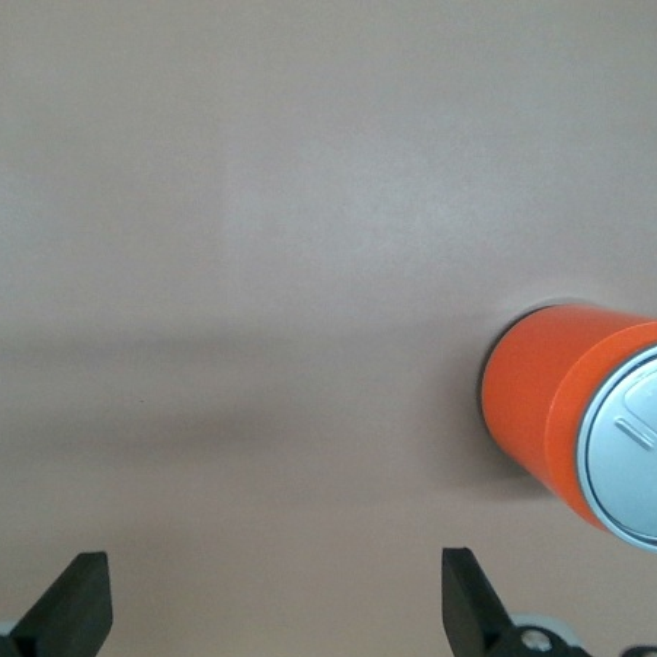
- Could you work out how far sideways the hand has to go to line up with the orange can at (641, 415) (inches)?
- 9.8 inches to the right
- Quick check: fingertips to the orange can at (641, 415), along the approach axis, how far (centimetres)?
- 23.8 centimetres
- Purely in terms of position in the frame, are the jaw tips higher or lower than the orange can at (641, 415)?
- lower
